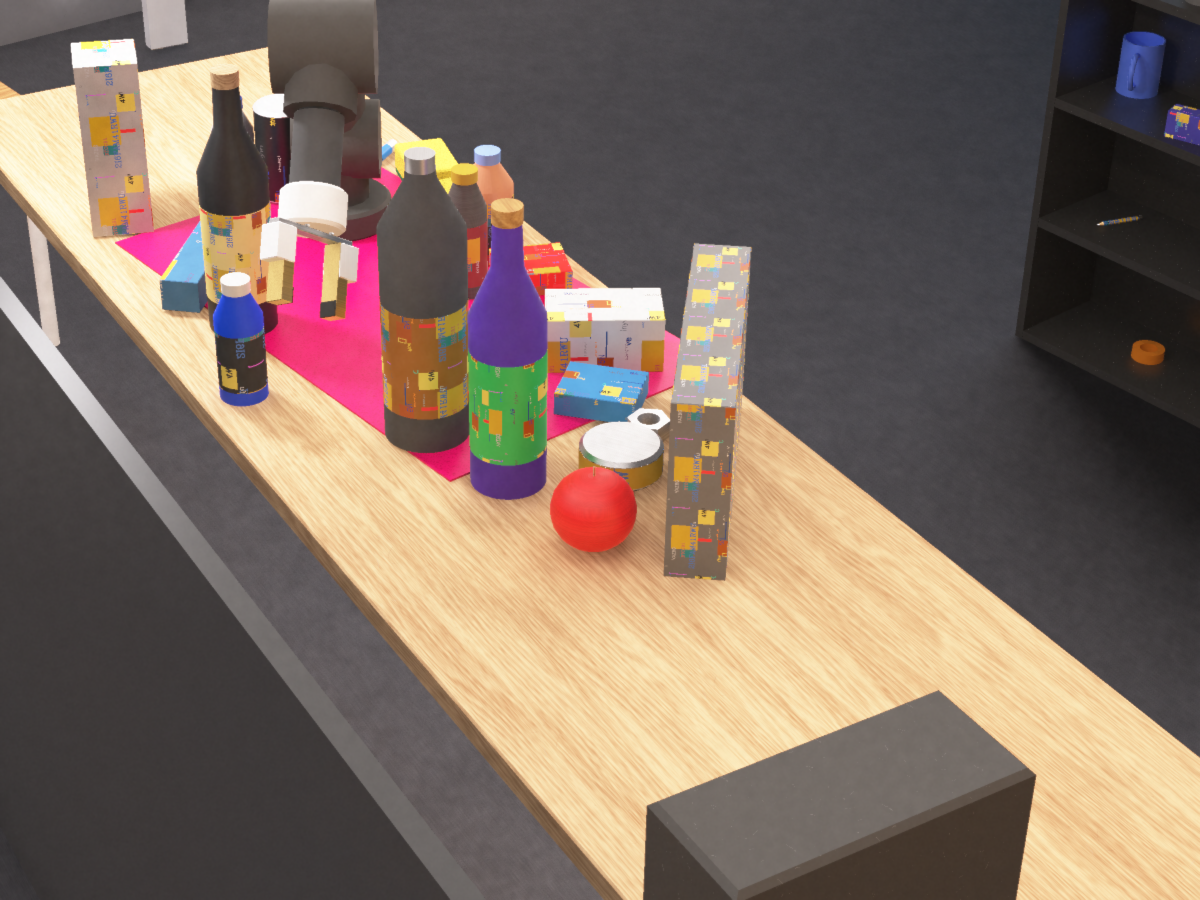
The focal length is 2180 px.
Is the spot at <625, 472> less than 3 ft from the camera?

no

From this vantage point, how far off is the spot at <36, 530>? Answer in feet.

7.2 ft

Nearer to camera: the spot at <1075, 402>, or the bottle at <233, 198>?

the bottle at <233, 198>

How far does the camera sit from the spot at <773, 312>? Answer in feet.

13.4 ft

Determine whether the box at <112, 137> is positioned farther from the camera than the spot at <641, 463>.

yes

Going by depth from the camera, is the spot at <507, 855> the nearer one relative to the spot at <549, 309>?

no

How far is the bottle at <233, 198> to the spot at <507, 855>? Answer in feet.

3.3 ft

